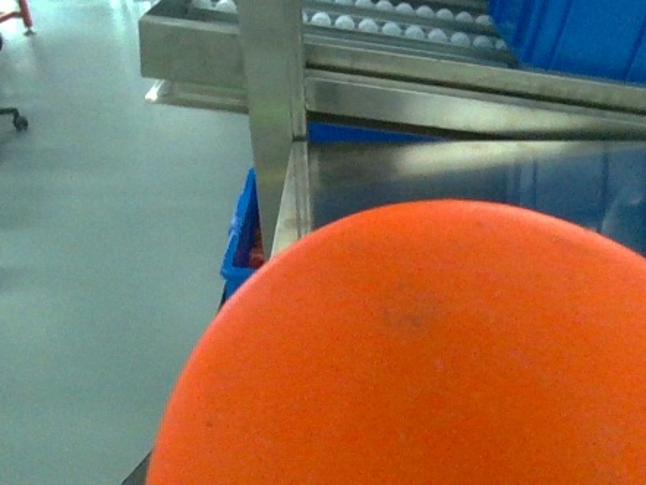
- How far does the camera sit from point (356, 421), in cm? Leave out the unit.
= 6.3
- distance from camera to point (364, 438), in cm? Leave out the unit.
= 6.2
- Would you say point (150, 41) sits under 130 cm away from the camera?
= yes
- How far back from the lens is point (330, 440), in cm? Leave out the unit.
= 6.2
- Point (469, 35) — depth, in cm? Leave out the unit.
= 95.4
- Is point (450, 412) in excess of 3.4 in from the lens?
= no
